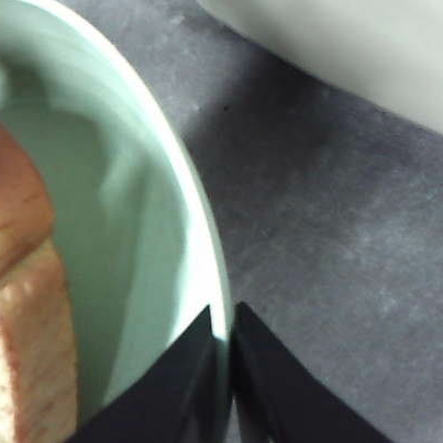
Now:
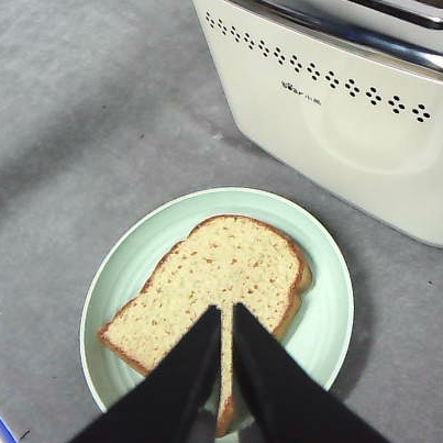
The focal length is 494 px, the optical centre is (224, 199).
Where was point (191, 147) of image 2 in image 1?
[146, 41]
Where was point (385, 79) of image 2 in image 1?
out of view
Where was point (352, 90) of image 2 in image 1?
out of view
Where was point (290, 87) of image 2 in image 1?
out of view
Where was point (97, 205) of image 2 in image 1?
hidden
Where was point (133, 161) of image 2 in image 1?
hidden
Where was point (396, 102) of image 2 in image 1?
out of view
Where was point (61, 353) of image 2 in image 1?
hidden
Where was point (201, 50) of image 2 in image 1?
out of view
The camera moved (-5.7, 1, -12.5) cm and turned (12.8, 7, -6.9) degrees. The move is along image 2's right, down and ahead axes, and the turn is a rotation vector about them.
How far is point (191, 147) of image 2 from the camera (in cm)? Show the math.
In image 1: (146, 41)
Lens distortion: small
Corrected for the turn = (146, 41) rotated by (-12.8, -7, 6.9) degrees = (101, 142)
Parallax in x = 101 - 191 = -90 px
Pixels from centre = 101 - 224 = -123 px
Depth = (focal length * move right - pixels from centre * move ahead) / parallax = (494 * (-5.7) - (-123) * (-12.5)) / (-90) = (-2815.8 - 1537.5) / (-90) = -4353.3 / (-90) = 48.4 cm
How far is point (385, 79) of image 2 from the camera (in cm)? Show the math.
In image 1: out of view, so can't triangulate
Estimated depth ≈ 24.8 cm
